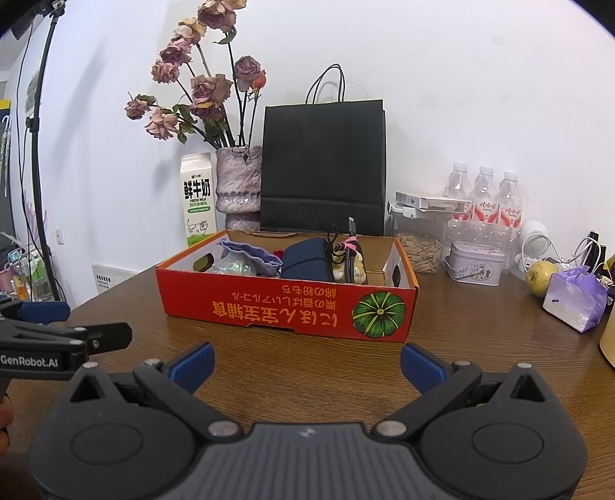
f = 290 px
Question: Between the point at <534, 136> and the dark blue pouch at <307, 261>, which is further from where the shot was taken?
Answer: The point at <534, 136>.

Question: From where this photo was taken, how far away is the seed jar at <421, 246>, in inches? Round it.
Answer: 20 inches.

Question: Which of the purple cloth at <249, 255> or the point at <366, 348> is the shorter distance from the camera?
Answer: The point at <366, 348>.

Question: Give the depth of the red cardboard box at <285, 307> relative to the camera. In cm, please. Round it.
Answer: 32 centimeters.

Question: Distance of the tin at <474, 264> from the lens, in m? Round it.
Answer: 0.47 meters.

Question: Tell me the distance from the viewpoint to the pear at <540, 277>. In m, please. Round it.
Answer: 0.39 meters.

